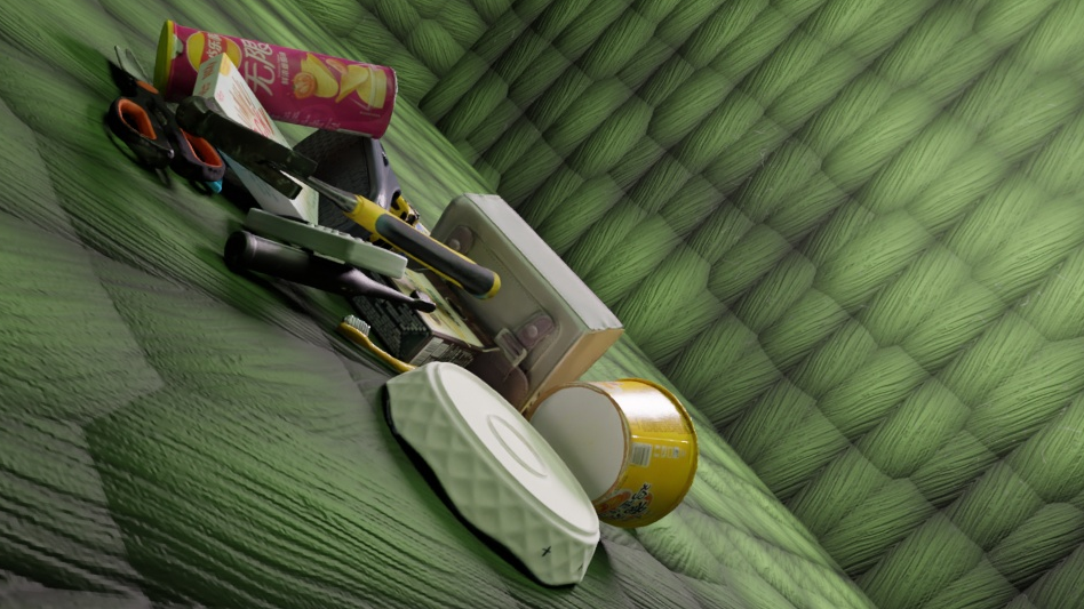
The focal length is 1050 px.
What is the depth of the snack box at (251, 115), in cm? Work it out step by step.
Opposite edges: (214, 57), (311, 225)
Real size across the line of sight ≈ 16.4 cm
Size in the image = √((311 - 214)² + (225 - 57)²) = 194 px
Depth = focal length · real size / size in the image = 1050 · 16.4 / 194 = 88.8 cm
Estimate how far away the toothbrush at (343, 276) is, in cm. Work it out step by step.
Opposite edges: (224, 252), (435, 305)
Real size across the line of sight ≈ 16.8 cm
Size in the image = √((435 - 224)² + (305 - 252)²) = 218 px
Depth = focal length · real size / size in the image = 1050 · 16.8 / 218 = 80.9 cm
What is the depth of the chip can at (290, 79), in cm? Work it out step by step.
Opposite edges: (156, 56), (393, 107)
Real size across the line of sight ≈ 22.0 cm
Size in the image = √((393 - 156)² + (107 - 56)²) = 242 px
Depth = focal length · real size / size in the image = 1050 · 22.0 / 242 = 95.5 cm
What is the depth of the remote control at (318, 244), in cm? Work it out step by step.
Opposite edges: (246, 215), (405, 270)
Real size across the line of sight ≈ 12.9 cm
Size in the image = √((405 - 246)² + (270 - 215)²) = 168 px
Depth = focal length · real size / size in the image = 1050 · 12.9 / 168 = 80.6 cm
